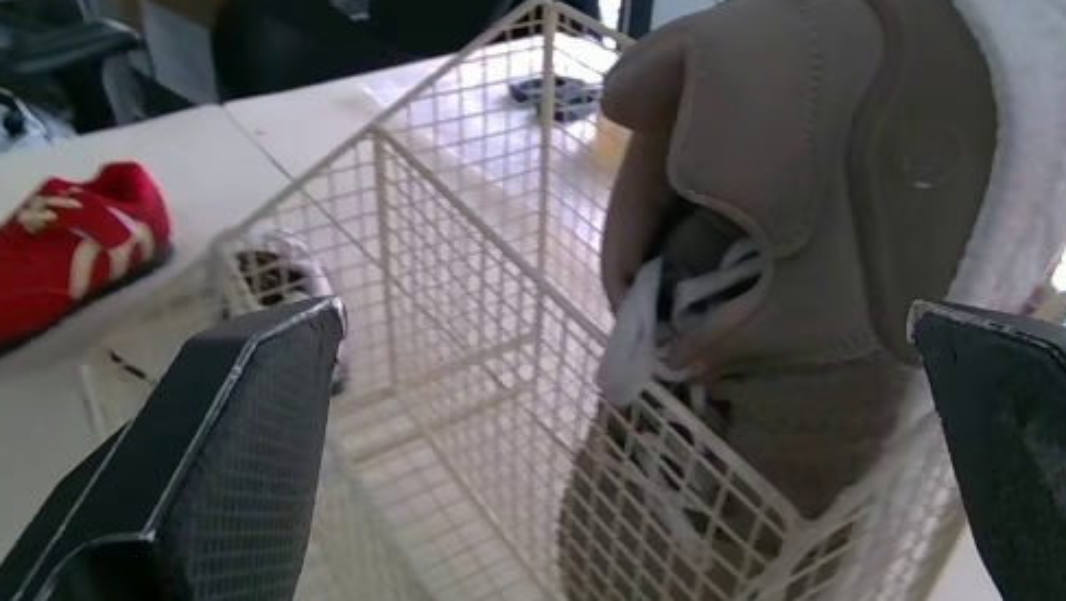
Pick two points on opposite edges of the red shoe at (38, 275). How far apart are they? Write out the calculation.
Actual size ≈ 6.8 cm
Edges: (9, 222), (62, 317)
Size in pixels = √((62 − 9)² + (317 − 222)²) = 109 px
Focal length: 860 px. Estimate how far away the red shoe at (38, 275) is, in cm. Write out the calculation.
Depth = focal length × actual size / size in pixels = 860 × 6.8 / 109 = 53.7 cm
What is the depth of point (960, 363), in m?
0.091
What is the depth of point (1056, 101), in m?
0.178
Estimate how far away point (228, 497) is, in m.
0.068
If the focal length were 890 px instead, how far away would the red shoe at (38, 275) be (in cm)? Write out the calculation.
Depth = focal length × actual size / size in pixels = 890 × 6.8 / 109 = 55.5 cm
